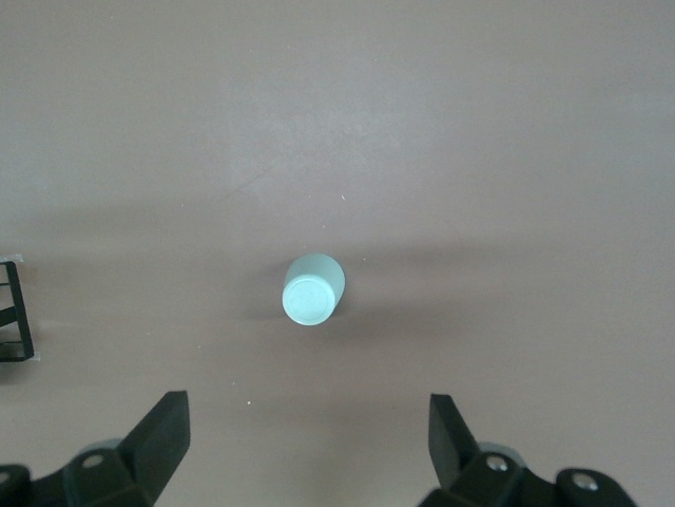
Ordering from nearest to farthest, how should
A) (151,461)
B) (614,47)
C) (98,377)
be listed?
(151,461)
(614,47)
(98,377)

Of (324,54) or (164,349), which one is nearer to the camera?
(324,54)

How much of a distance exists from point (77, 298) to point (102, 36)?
1.055 feet

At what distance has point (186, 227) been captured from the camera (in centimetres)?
50.6

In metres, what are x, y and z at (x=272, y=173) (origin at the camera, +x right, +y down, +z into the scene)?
(-0.081, -0.098, 0.492)

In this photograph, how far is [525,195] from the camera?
48.9 cm

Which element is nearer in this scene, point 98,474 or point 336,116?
point 98,474

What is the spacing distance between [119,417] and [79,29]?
49.1 cm

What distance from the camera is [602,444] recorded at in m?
0.541

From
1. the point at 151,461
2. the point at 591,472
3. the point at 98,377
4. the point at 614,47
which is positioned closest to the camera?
the point at 591,472

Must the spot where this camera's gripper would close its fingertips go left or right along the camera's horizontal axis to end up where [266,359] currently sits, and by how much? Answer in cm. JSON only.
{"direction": "left", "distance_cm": 8.6}

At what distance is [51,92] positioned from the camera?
48.2cm

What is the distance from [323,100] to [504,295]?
325mm

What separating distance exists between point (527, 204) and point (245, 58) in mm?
376

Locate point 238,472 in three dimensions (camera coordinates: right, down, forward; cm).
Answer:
(-14.0, 30.1, 56.2)

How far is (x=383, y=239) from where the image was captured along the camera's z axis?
1.649 ft

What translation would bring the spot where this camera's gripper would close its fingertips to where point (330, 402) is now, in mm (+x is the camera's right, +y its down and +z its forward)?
(-2, 136, 377)

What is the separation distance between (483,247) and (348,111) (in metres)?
0.231

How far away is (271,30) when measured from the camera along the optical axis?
0.465 metres

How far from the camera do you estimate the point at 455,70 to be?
0.468m

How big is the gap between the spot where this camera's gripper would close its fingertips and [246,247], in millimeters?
367

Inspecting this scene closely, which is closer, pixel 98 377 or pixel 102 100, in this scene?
pixel 102 100

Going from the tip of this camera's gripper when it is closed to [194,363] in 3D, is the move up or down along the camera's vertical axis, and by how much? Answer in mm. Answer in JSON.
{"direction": "down", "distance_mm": 83}

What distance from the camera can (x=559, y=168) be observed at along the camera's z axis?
483 millimetres

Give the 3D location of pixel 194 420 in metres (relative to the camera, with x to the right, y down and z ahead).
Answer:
(-0.197, 0.225, 0.550)

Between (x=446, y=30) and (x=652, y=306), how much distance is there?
1.388 ft

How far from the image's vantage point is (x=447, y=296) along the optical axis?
51.2cm
